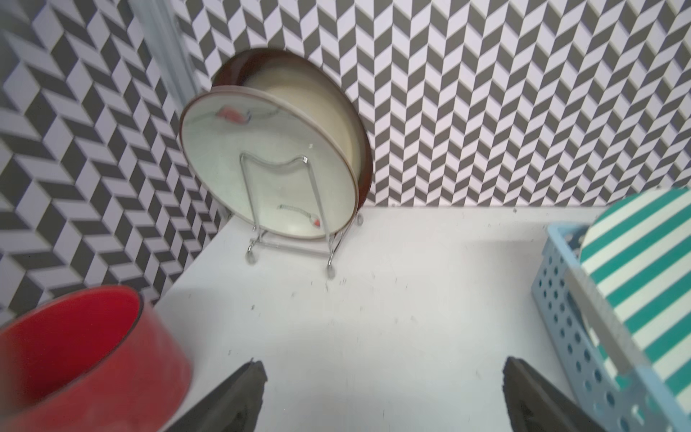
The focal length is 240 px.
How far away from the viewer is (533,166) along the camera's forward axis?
0.429 meters

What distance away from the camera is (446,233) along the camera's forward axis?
1.246 ft

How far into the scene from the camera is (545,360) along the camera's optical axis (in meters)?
0.227

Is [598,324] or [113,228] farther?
[113,228]

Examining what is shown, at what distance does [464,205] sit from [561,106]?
20.2 cm

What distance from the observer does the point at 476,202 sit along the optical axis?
46.9 cm

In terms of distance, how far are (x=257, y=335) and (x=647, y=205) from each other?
39.6cm

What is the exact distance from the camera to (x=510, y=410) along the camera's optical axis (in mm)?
90

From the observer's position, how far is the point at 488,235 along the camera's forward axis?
378 mm

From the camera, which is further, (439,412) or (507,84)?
(507,84)

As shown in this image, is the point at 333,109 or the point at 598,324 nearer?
the point at 598,324

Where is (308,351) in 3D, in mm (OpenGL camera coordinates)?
(-53, -118, -245)

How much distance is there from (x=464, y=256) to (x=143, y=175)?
443 millimetres

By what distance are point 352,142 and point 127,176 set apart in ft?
0.926

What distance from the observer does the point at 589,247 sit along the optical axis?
21.8cm

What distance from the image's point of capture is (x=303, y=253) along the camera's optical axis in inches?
13.79

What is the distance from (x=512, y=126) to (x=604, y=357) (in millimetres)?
334

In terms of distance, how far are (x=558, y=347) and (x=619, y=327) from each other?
0.260ft

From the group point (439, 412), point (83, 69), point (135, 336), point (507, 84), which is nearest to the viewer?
point (135, 336)

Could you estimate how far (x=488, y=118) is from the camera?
0.391 m

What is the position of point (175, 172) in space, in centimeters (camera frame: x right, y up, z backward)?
(-28.3, 7.7, -36.8)

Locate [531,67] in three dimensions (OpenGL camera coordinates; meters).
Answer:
(0.246, 0.216, -0.351)

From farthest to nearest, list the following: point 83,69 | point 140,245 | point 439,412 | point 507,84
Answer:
point 507,84 → point 140,245 → point 83,69 → point 439,412
